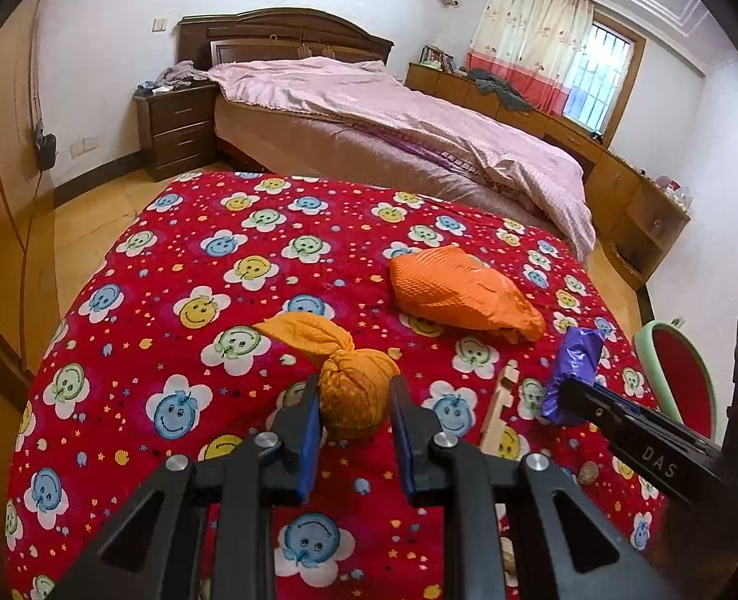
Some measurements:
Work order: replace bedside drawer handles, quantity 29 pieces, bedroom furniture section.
Depth check: which is nearer the camera, the spot at column 321, row 304 or the spot at column 365, row 380?
Pretty sure it's the spot at column 365, row 380.
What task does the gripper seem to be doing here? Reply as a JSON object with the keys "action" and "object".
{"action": "gripping or picking up", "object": "knotted yellow-orange bundle"}
Camera-to-spot at column 350, row 158 range? Roughly is fine.
Roughly 96 cm.
The spot at column 530, row 139 — depth? Roughly is fine.
The depth is 162 cm.
What depth would a depth sensor at the camera report for the red cloth at column 177, row 255? Roughly is fine.
It's about 21 cm away.
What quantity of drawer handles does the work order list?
29 pieces
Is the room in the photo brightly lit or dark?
Brightly lit
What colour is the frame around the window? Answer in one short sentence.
The window frame is brown.
